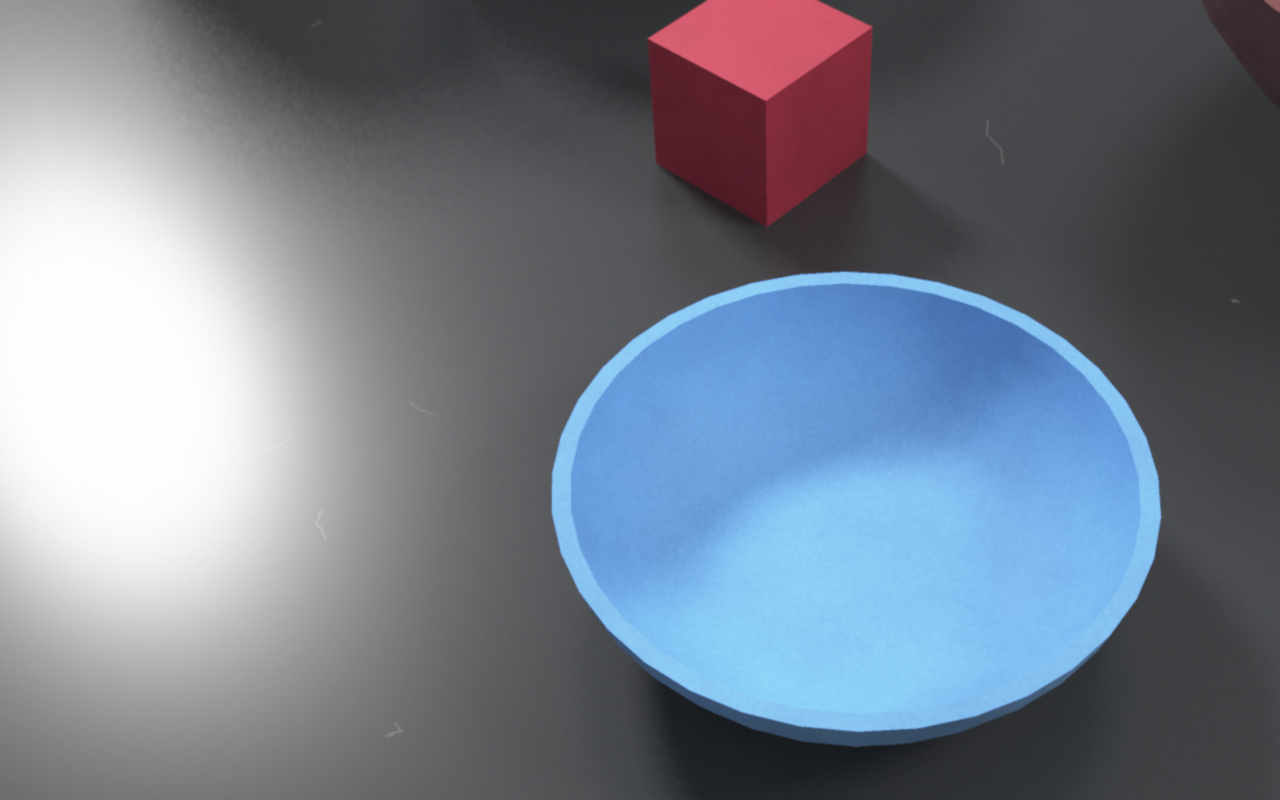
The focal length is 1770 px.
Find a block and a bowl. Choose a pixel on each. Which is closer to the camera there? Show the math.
Block: pixel (760, 100), depth ~ 34.2 cm
Bowl: pixel (855, 507), depth ~ 30.6 cm
Depths: 30.6 < 34.2
Answer: bowl
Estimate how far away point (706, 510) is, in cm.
30.7
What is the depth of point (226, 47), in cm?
42.0
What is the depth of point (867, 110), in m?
0.371
